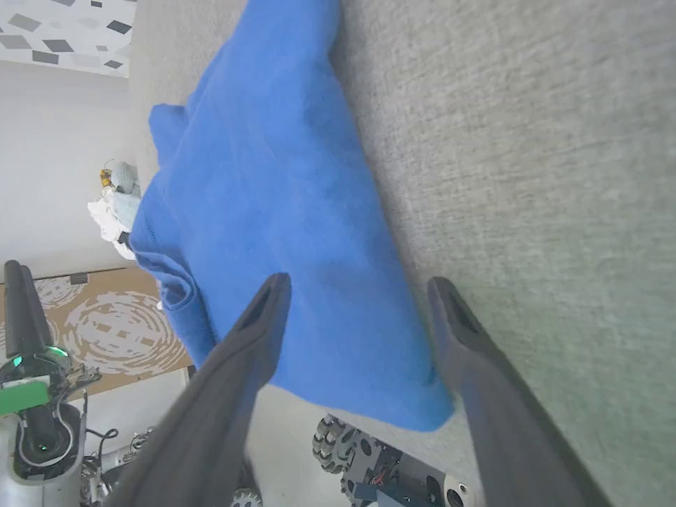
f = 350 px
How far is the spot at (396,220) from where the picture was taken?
12.1 centimeters
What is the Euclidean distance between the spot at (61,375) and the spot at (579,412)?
37.5 centimeters
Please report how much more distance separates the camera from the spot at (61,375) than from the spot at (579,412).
21.0 centimeters
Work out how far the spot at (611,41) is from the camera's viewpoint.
6.3 centimeters
